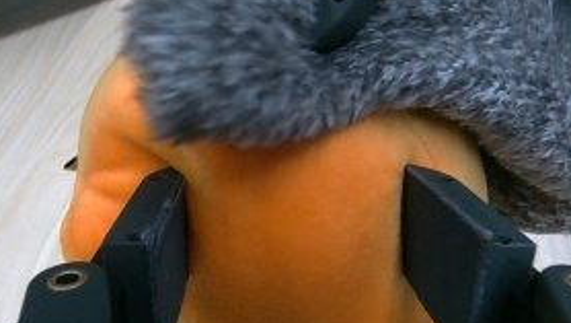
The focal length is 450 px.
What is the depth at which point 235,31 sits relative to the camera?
2.51 inches

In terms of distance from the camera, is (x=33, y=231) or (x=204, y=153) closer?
(x=204, y=153)

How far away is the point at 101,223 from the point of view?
0.089 m

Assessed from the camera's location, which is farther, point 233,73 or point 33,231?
point 33,231

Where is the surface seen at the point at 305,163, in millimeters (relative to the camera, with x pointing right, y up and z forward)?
(3, 0, 78)

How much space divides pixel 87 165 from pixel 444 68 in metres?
0.076

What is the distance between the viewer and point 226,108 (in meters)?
0.063

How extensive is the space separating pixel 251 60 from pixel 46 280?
44mm

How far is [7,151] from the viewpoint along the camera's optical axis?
23.4 cm

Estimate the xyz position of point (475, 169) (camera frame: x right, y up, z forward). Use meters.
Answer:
(0.040, -0.002, 0.097)

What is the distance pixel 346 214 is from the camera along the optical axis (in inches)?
3.15

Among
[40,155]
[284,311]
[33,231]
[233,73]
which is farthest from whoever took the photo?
[40,155]

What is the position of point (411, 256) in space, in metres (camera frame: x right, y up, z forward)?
(0.024, -0.018, 0.085)

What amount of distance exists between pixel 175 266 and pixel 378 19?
60 millimetres

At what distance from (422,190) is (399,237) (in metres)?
0.011

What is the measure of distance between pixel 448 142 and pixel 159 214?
2.29 inches

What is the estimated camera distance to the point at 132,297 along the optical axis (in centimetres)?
6.7

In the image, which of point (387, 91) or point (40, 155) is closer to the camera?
point (387, 91)

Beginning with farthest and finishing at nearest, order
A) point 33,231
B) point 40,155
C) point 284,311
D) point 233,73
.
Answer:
1. point 40,155
2. point 33,231
3. point 284,311
4. point 233,73

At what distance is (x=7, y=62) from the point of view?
0.907 feet

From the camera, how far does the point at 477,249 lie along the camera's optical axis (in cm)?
6.9

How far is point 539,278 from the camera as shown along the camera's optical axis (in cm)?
6.6
